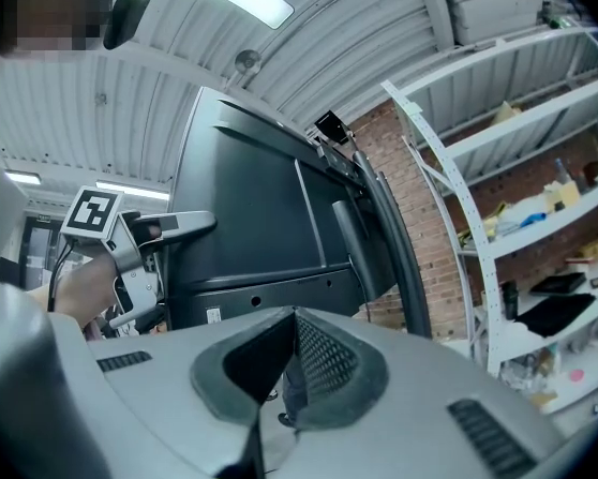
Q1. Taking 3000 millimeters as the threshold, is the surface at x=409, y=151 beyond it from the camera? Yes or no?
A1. No.

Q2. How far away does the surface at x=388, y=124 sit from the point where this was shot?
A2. Around 1193 millimeters.

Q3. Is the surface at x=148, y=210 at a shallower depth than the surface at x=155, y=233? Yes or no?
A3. No.

